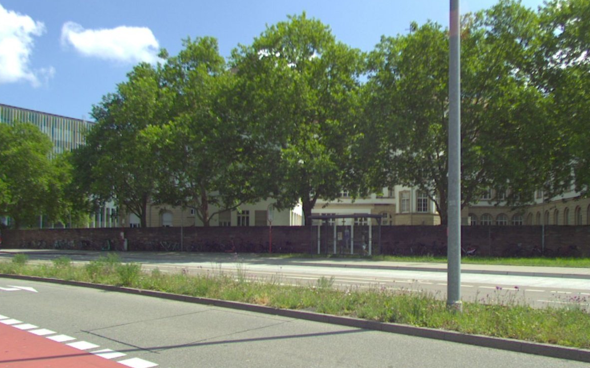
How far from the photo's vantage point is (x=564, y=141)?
30893mm

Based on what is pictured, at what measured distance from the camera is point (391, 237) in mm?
36770

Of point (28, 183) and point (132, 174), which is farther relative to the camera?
point (28, 183)

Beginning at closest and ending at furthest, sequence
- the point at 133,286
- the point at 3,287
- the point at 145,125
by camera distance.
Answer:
the point at 133,286 → the point at 3,287 → the point at 145,125

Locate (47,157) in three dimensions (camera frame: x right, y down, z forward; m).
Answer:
(-35.12, -3.59, 72.98)

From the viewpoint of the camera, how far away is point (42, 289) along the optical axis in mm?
13259

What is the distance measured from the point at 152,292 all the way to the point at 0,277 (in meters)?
8.02

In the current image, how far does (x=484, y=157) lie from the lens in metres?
29.2

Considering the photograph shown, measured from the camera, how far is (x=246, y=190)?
47290mm

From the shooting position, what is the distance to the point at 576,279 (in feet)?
54.4

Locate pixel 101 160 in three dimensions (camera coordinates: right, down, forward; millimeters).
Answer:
(-15449, -1769, 40918)

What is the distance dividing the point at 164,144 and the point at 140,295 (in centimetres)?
2620

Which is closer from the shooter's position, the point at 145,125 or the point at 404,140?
the point at 404,140

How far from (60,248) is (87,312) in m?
49.0

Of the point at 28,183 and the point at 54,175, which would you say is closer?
the point at 54,175

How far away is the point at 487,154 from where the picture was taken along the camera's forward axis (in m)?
28.9

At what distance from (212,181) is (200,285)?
113 ft

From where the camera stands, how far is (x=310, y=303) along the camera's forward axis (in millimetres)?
8742

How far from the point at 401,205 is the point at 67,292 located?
56.9 metres

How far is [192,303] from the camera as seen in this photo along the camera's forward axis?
393 inches

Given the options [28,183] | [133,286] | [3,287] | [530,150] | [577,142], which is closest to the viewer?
[133,286]

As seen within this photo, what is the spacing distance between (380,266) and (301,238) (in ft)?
53.8

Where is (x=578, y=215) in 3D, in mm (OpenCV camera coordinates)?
(31796, 3436, 53988)
